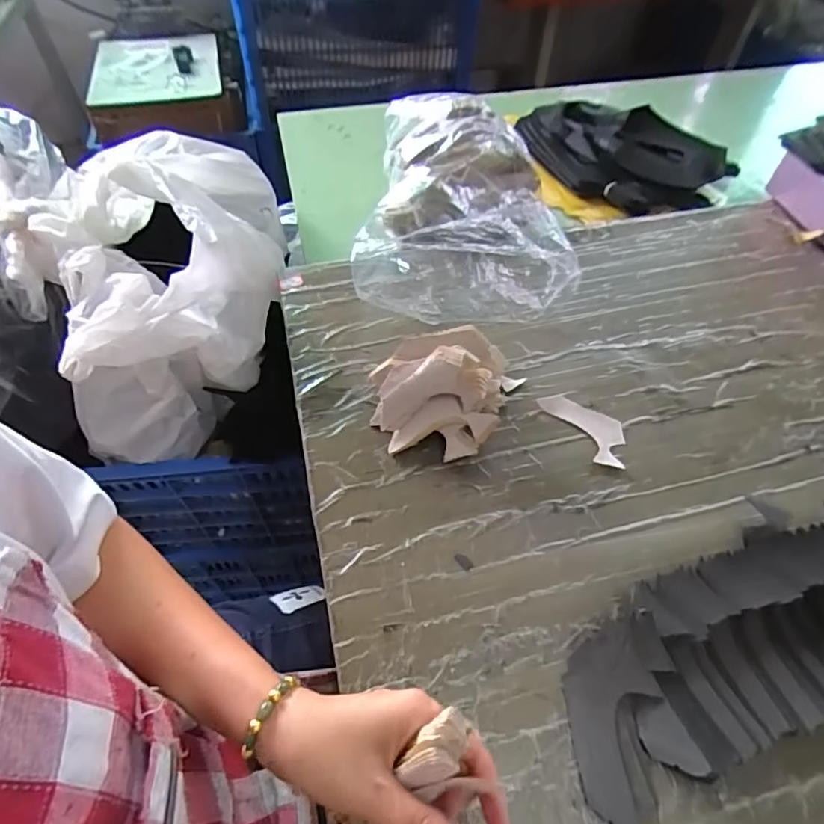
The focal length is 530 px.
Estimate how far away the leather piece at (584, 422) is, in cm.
51.3
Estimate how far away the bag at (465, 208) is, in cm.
65.8
